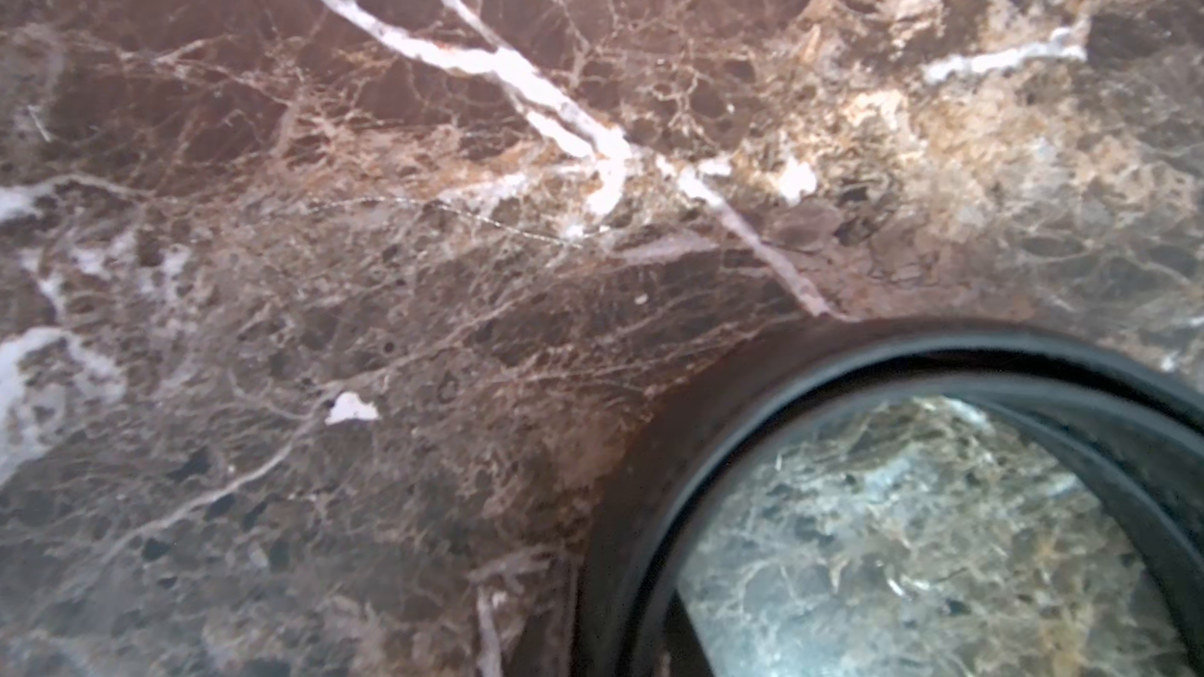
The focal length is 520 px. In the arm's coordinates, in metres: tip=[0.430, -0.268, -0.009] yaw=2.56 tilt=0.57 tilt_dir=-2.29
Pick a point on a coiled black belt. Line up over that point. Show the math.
Coiled black belt: at (1120, 438)
Going straight down, the gripper lands at: (605, 584)
Error right in the picture ≈ 0.083 m
Error up in the picture ≈ 0.026 m
Picture right, in the arm's axes = (cos(yaw), sin(yaw)) = (cos(2.56), sin(2.56)) = (-0.836, 0.549)
Picture up, in the arm's axes = (-sin(yaw), cos(yaw)) = (-0.549, -0.836)
Move = error right × picture right + error up × picture up = 0.083 × (-0.836, 0.549) + 0.026 × (-0.549, -0.836) = (-0.084, 0.024) m
Goal = tip + move = (0.430, -0.268) + (-0.084, 0.024) = (0.346, -0.244) m
Distance to move = √((-0.084)² + 0.024²) = 0.087 m
Already lined up (within 0.02 m)? 0.087 ≥ 0.02, so no
